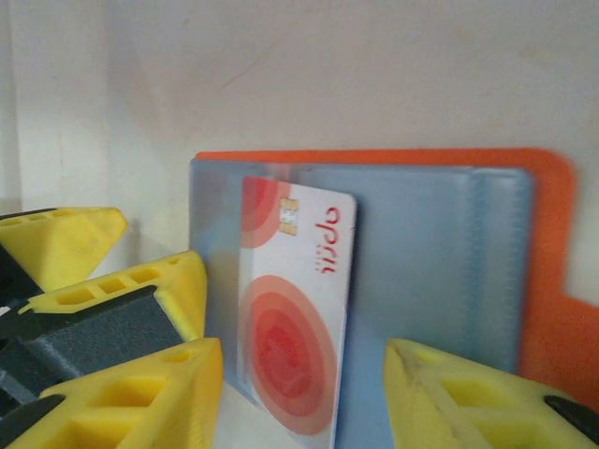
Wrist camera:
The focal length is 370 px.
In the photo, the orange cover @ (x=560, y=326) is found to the right of the gripper.
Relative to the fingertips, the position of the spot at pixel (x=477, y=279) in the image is higher.
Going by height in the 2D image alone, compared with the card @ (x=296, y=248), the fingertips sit lower.
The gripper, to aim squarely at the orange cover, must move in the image up.
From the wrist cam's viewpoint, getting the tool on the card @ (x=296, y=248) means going up.
